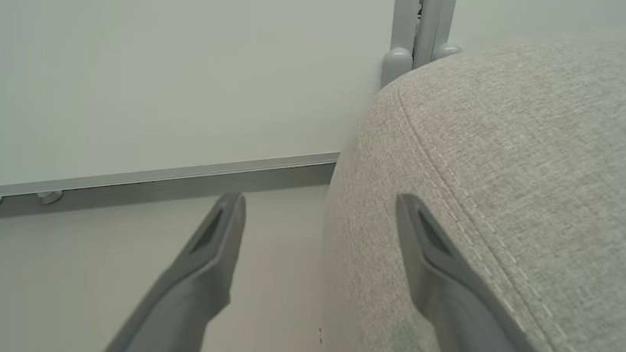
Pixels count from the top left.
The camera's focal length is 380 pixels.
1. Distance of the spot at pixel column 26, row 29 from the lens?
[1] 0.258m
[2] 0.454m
2
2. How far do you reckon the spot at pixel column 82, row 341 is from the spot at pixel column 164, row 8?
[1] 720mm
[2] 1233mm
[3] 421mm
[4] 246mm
3
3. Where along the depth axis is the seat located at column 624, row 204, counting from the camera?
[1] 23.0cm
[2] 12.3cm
2
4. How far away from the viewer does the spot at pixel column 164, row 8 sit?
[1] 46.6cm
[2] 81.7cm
1
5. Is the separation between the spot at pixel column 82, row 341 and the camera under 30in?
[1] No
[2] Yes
2
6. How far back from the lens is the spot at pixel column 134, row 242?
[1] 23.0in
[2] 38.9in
1
